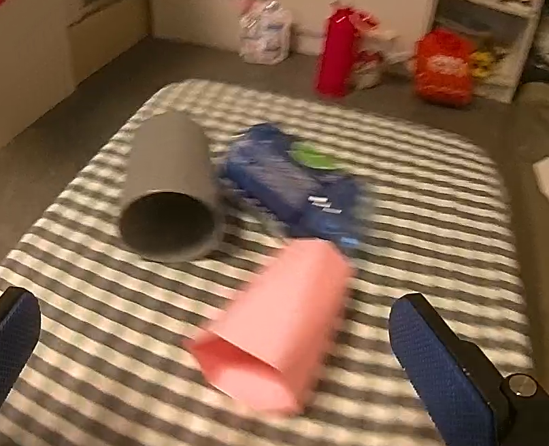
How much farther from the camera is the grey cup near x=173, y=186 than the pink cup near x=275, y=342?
6.0cm

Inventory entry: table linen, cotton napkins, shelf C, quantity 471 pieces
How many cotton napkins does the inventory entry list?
The entry lists 471 pieces.

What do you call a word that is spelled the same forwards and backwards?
A palindrome

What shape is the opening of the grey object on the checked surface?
Round

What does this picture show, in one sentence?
Two cups lying on their sides and a blue plastic packet rest on a checked surface between a gripper's fingers, with some bags and a red object on the floor behind.

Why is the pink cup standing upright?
It isn't; it's lying on its side.

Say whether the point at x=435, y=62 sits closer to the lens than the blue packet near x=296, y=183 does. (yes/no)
no

